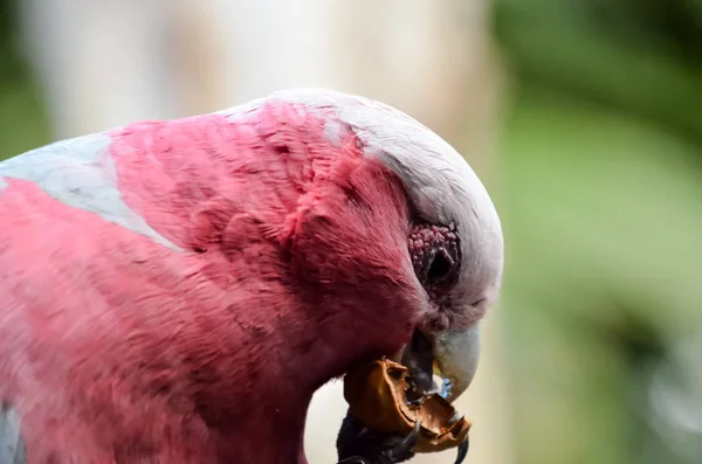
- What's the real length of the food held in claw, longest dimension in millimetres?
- About 28mm, I think.
